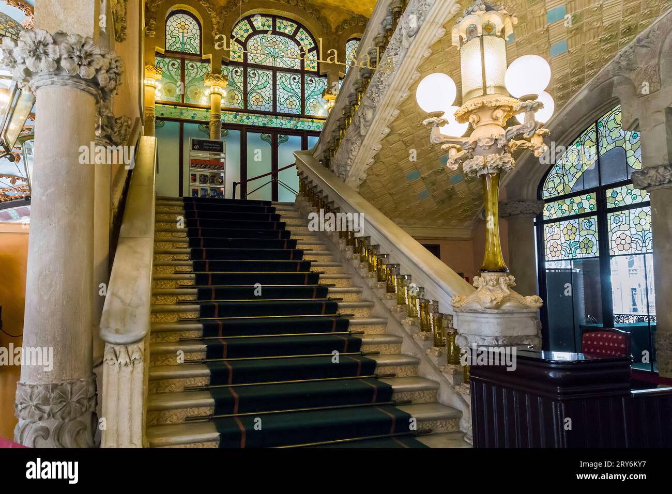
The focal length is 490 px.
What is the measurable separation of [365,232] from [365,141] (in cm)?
174

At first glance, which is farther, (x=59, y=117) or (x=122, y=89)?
(x=122, y=89)

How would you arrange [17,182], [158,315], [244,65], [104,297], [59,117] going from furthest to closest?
[244,65] → [17,182] → [158,315] → [104,297] → [59,117]

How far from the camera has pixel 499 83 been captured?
3352mm

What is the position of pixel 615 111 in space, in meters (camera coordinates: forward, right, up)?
(7.52, 4.28, 2.08)

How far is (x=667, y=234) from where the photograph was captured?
229 inches

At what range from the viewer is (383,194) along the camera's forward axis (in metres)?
7.80

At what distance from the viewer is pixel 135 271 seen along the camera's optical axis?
11.3ft

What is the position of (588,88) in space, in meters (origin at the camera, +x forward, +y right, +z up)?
(6.73, 3.47, 2.18)

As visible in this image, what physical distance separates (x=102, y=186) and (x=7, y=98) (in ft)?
6.26

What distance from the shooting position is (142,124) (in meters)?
7.92

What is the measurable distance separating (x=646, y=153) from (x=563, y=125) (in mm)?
1792

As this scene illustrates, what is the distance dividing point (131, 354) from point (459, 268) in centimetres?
761

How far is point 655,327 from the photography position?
7.12 m

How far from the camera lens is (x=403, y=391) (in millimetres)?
4090

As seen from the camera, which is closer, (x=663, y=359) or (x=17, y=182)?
(x=663, y=359)

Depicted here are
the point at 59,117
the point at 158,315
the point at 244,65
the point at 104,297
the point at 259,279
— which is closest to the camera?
the point at 59,117

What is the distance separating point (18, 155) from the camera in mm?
7766

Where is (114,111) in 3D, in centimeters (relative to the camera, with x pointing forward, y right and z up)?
(474, -214, 131)

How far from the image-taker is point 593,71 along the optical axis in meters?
6.46

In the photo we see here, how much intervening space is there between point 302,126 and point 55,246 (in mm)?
10881

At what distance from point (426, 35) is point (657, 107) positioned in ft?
9.47

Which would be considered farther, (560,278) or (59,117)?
(560,278)
